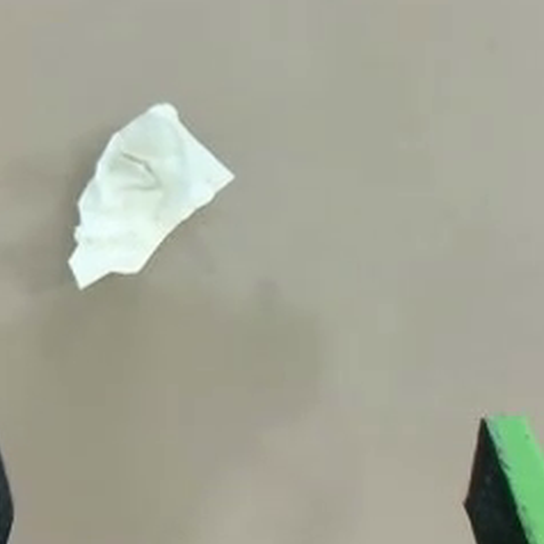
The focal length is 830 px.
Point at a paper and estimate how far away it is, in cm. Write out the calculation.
Position in the image: (156, 174)
Edge pixels: (71, 256), (194, 136)
Span in pixels = sqrt((194 - 71)**2 + (256 - 136)**2) = 172 px
True span ~ 7.2 cm
Depth = focal length * true span / span in pixels = 830 * 7.2 / 172 = 34.7 cm
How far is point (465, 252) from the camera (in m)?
0.391
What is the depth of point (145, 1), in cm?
37.1
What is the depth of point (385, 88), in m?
0.389
